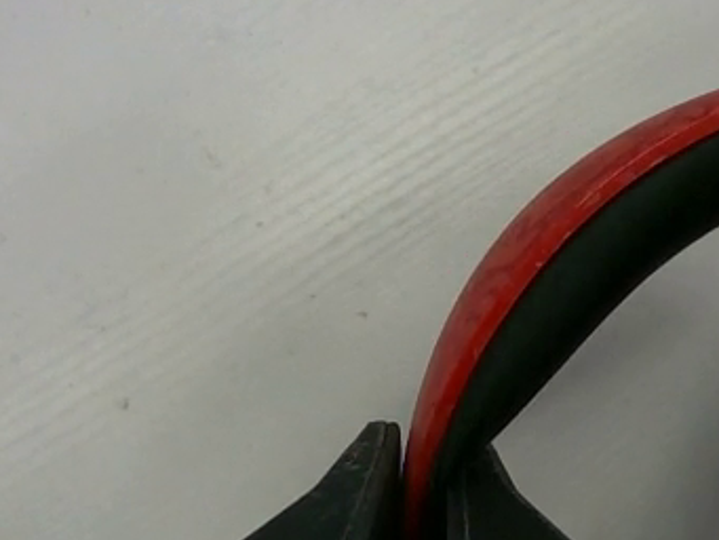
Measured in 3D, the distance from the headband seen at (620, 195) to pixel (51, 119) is 20.4cm.
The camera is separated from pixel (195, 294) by 25.5cm.
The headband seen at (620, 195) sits 10.3cm from the camera.
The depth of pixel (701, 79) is 25.8cm.
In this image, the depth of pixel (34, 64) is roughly 26.4cm.
